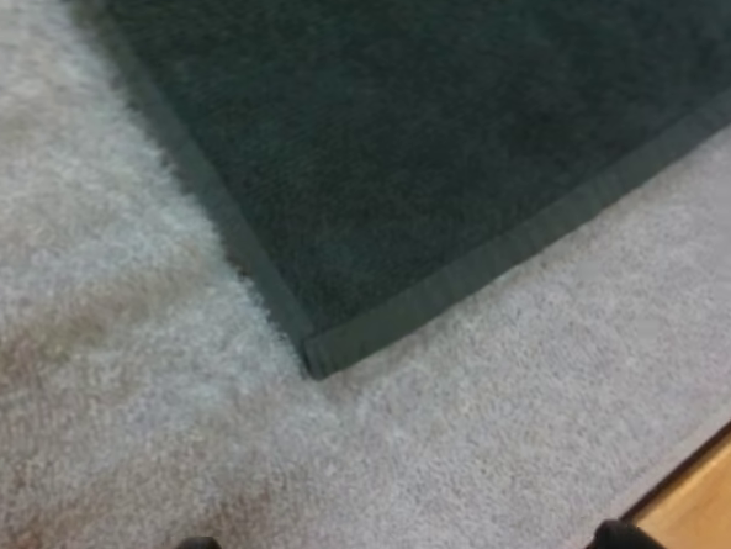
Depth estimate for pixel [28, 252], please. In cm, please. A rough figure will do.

20 cm.

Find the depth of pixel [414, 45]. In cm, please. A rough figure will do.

25 cm.

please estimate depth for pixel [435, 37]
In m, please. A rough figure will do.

0.25 m.

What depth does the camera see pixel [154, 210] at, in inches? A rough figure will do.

8 in.

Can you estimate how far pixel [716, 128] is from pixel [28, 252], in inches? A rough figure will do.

10 in.

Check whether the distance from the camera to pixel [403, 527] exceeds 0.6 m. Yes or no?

No.

